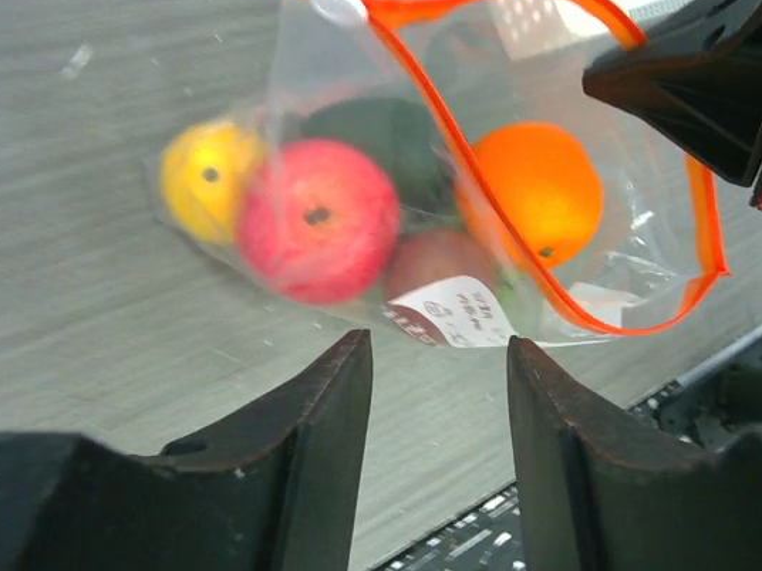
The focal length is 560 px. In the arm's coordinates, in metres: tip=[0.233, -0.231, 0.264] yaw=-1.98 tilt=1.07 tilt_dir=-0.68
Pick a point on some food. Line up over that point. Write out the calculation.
Food: at (320, 213)
Where the gripper would land: (278, 347)
Gap right in the image: about -0.007 m (measured parallel to the ground, though from here the point appears right of the landing spot)
Gap up in the image: about 0.060 m
Image right, in the arm's axes = (cos(yaw), sin(yaw)) = (cos(-1.98), sin(-1.98)) = (-0.398, -0.917)
Image up, in the arm's axes = (-sin(yaw), cos(yaw)) = (0.917, -0.398)
Move = gap right * image right + gap up * image up = -0.007 * (-0.398, -0.917) + 0.060 * (0.917, -0.398) = (0.058, -0.017) m
New position = tip + move = (0.233, -0.231) + (0.058, -0.017) = (0.291, -0.248) m
Distance to move = sqrt(0.058^2 + (-0.017)^2) = 0.060 m
Lined up before the move (within 0.02 m)? 0.060 >= 0.02, so no
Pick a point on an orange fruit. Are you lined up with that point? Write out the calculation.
Orange fruit: at (540, 178)
Where the gripper would land: (278, 347)
Gap right in the image: about 0.089 m
Gap up in the image: about 0.080 m
Image right, in the arm's axes = (cos(yaw), sin(yaw)) = (cos(-1.98), sin(-1.98)) = (-0.398, -0.917)
Image up, in the arm's axes = (-sin(yaw), cos(yaw)) = (0.917, -0.398)
Move = gap right * image right + gap up * image up = 0.089 * (-0.398, -0.917) + 0.080 * (0.917, -0.398) = (0.038, -0.113) m
New position = tip + move = (0.233, -0.231) + (0.038, -0.113) = (0.271, -0.344) m
Distance to move = sqrt(0.038^2 + (-0.113)^2) = 0.119 m
Lined up (within 0.02 m)? 0.119 >= 0.02, so no
